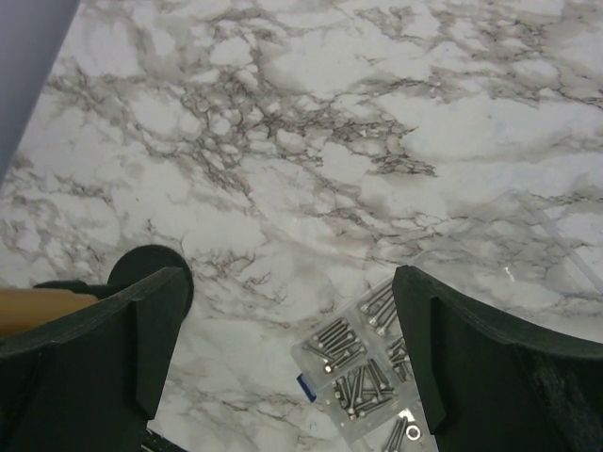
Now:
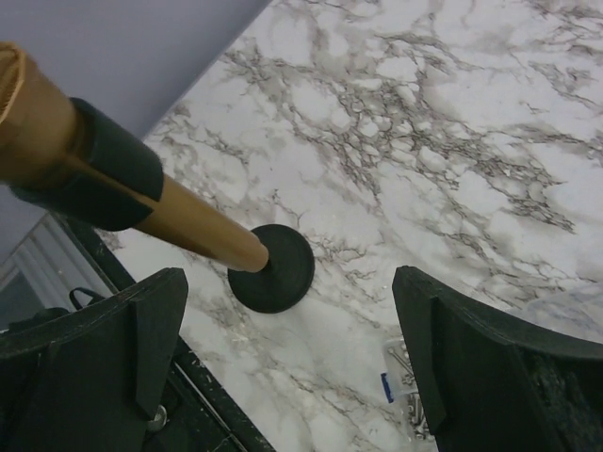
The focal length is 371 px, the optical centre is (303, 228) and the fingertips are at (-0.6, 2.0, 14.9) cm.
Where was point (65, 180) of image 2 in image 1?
out of view
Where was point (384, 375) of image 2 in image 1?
[301, 375]
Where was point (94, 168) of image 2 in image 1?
out of view
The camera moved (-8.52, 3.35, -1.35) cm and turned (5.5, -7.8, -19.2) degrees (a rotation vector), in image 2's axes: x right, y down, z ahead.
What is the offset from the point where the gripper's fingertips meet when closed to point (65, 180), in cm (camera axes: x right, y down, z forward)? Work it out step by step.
Same point in image 1: out of view, so can't triangulate
Depth by eye: about 13.8 cm
Right of the camera = (x - centre x) * depth / focal length = (65 - 303) * 13.8 / 371 = -8.9 cm
Down from the camera = (y - centre y) * depth / focal length = (180 - 228) * 13.8 / 371 = -1.8 cm
Offset = (right, down, depth) - fingertips = (-8.9, -1.8, 13.8) - (-0.6, 2.0, 14.9) = (-8.3, -3.8, -1.1) cm
Between the fingers? no
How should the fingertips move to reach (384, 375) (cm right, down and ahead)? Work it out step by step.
Same point in image 1: (301, 375)
Lens distortion: small
Corrected for the turn = (301, 375) rotated by (-5.5, 7.8, 19.2) degrees = (295, 416)
Disparity in x = 295 - 384 = -89 px
Pixels from centre = 295 - 303 = -8 px
Depth = (focal length * move right - pixels from centre * move ahead) / disparity = (371 * (-8.52) - (-8) * (-1.35)) / (-89) = (-3160.92 - 10.8) / (-89) = -3171.72 / (-89) = 35.6 cm
Right of the camera = (x - centre x) * depth / focal length = (384 - 303) * 35.6 / 371 = 7.8 cm
Down from the camera = (y - centre y) * depth / focal length = (375 - 228) * 35.6 / 371 = 14.1 cm
Offset = (right, down, depth) - fingertips = (7.8, 14.1, 35.6) - (-0.6, 2.0, 14.9) = (8.4, 12.1, 20.7) cm
Between the fingers? no
